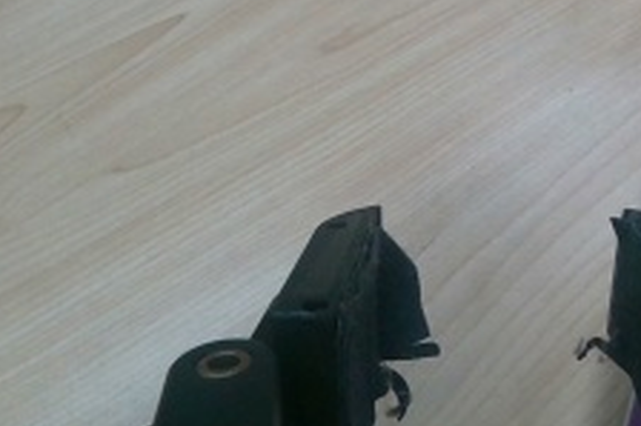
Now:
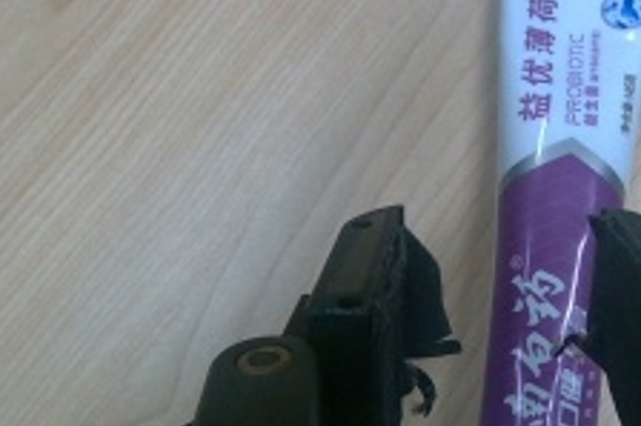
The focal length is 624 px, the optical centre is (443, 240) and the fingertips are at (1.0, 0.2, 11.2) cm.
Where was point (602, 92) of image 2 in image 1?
out of view
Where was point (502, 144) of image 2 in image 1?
out of view
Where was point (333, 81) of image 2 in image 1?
[530, 149]
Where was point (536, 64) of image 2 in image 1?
out of view
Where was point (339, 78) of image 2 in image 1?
[536, 148]
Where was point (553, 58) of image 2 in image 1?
out of view
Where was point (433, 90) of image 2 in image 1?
[613, 172]
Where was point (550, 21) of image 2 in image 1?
out of view
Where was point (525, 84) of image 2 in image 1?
out of view
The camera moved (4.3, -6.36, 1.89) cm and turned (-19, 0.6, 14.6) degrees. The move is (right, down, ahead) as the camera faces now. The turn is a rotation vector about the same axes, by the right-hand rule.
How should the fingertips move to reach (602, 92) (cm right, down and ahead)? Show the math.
In image 1: out of view, so can't triangulate
Estimated depth: about 15.7 cm
Right of the camera = (x - centre x) * depth / focal length = (602 - 443) * 15.7 / 624 = 4.0 cm
Down from the camera = (y - centre y) * depth / focal length = (92 - 240) * 15.7 / 624 = -3.7 cm
Offset = (right, down, depth) - fingertips = (4.0, -3.7, 15.7) - (1.0, 0.2, 11.2) = (3.0, -3.9, 4.5) cm
Would the fingertips close on that exact spot? no
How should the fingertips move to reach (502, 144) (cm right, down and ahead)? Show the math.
In image 1: out of view, so can't triangulate
Estimated depth: about 16.0 cm
Right of the camera = (x - centre x) * depth / focal length = (502 - 443) * 16.0 / 624 = 1.5 cm
Down from the camera = (y - centre y) * depth / focal length = (144 - 240) * 16.0 / 624 = -2.5 cm
Offset = (right, down, depth) - fingertips = (1.5, -2.5, 16.0) - (1.0, 0.2, 11.2) = (0.5, -2.7, 4.8) cm
Would the fingertips close on that exact spot? no
